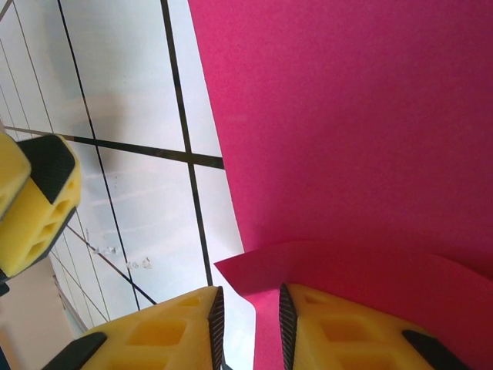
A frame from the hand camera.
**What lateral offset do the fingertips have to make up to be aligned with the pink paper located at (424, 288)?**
right: 3.5 cm

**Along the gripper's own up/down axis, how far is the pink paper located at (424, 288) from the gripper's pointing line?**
up: 2.6 cm

